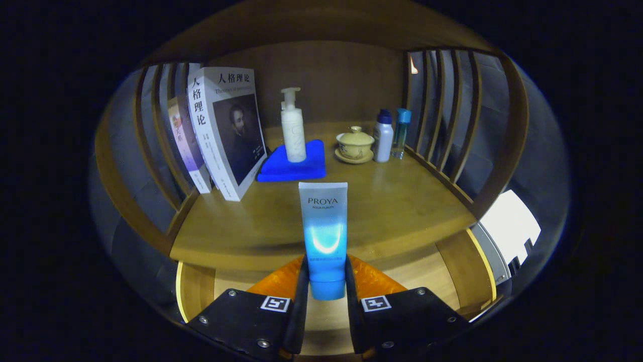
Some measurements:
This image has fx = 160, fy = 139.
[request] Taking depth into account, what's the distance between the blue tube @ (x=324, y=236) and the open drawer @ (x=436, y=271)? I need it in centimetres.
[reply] Close to 30.6 cm.
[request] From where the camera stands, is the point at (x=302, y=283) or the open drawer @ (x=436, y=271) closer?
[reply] It looks like the point at (x=302, y=283) is nearer.
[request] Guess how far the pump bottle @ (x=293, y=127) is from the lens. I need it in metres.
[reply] Roughly 0.294 m from the viewpoint.
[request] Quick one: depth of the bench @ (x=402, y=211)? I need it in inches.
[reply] 9.5 in.
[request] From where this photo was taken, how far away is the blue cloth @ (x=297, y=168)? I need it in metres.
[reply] 0.317 m or so.
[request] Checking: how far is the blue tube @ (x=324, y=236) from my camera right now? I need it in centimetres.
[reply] Maybe 11.7 cm.
